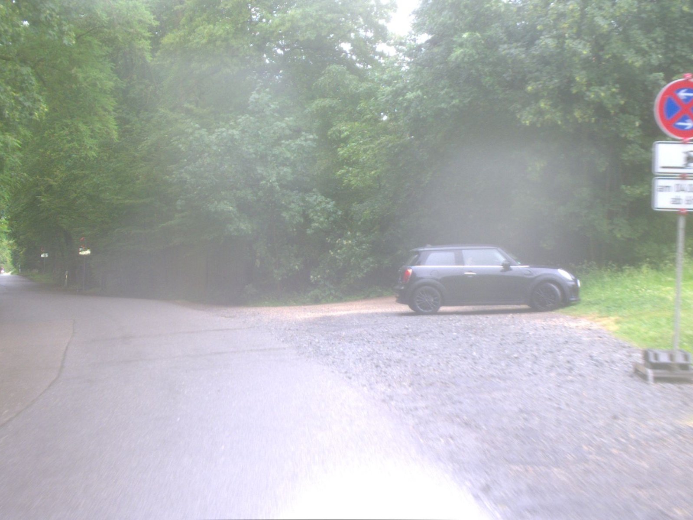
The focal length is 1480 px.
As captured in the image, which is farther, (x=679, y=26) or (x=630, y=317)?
(x=679, y=26)

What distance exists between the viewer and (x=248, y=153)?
4239 cm

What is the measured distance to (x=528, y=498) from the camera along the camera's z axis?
8.88m

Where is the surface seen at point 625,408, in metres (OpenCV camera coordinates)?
(2.43, 1.28, 12.96)

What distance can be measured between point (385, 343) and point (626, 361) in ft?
20.5

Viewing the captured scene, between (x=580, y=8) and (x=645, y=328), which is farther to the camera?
(x=580, y=8)

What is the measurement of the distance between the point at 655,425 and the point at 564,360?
19.3 ft

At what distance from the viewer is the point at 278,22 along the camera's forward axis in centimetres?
4576

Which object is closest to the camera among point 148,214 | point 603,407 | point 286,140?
point 603,407

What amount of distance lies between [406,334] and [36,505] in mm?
16421

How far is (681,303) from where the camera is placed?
26.1 m

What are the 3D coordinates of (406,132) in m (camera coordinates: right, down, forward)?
(1.77, -3.71, 43.70)

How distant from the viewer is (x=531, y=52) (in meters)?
35.4

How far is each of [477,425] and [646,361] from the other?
5843 millimetres

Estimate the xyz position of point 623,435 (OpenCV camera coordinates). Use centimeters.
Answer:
(213, 134, 1147)

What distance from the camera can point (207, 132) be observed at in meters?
41.8

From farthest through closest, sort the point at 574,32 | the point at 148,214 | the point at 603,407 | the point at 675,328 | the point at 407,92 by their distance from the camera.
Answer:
the point at 148,214 → the point at 407,92 → the point at 574,32 → the point at 675,328 → the point at 603,407

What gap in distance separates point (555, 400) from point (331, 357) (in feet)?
23.3

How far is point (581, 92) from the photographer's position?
4032cm

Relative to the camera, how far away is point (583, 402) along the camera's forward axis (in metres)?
13.6

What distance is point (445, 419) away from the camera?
12792 mm

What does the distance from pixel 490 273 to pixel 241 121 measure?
17617 millimetres

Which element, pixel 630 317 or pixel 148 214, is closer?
pixel 630 317
